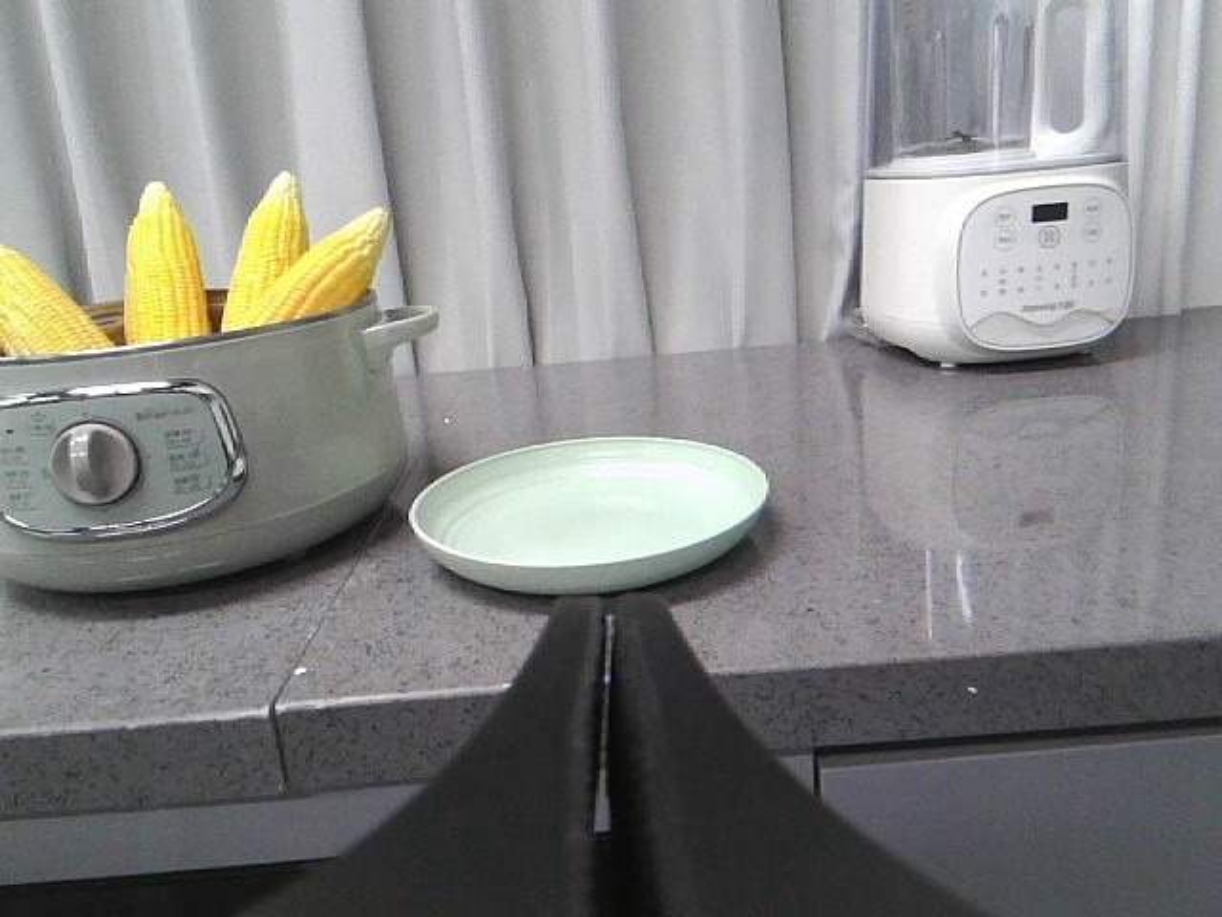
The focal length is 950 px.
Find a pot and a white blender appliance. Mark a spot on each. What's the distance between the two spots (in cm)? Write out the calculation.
Pot: pixel (188, 459), depth ≈ 46.0 cm
White blender appliance: pixel (995, 205), depth ≈ 76.2 cm
Offset across the image ≈ 54.6 cm
Depth offset = 76.2 - 46.0 = 30.2 cm
Distance = √(offset across the image² + depth offset²) = √(54.6² + 30.2²) = 62.4 cm
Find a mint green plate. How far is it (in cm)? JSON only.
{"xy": [608, 514], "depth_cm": 54.7}
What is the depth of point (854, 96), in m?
0.930
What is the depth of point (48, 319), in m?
0.549
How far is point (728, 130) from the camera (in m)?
0.945
